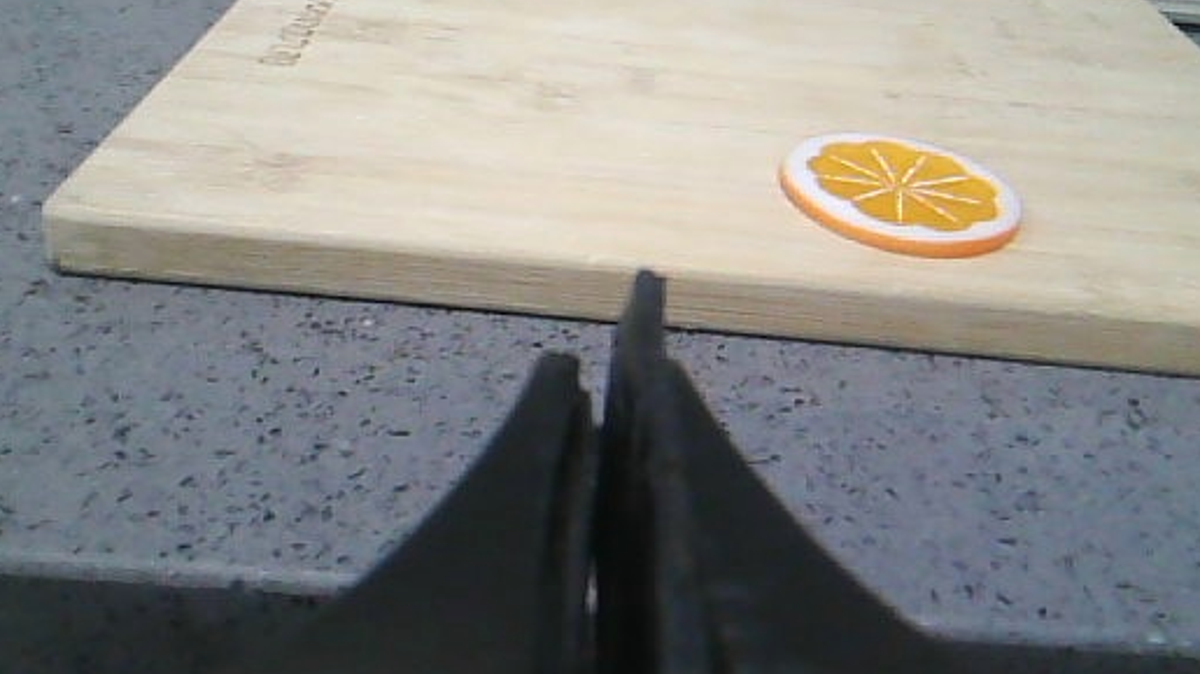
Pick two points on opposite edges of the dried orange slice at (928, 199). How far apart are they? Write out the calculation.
Physical span ≈ 5.8 cm
Endpoints: (779, 175), (1020, 215)
Apparent span = √((1020 - 779)² + (215 - 175)²) = 244 px
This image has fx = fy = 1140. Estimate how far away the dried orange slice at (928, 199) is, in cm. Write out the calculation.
Depth = focal length × physical span / apparent span = 1140 × 5.8 / 244 = 27.1 cm
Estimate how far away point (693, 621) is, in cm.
7.3
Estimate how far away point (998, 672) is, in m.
0.192
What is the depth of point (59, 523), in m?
0.192
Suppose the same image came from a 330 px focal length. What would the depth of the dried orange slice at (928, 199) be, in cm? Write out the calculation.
Depth = focal length × physical span / apparent span = 330 × 5.8 / 244 = 7.8 cm
